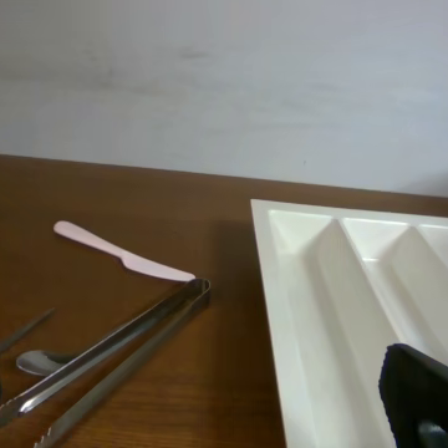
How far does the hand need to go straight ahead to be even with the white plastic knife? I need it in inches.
Around 10.9 in forward.
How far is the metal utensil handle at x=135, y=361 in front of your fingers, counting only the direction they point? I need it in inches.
6.1 in along the approach axis.
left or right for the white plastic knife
I'm going with left.
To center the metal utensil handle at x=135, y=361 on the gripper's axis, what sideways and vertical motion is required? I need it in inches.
Move 1.7 in to the left and 6.0 in down.
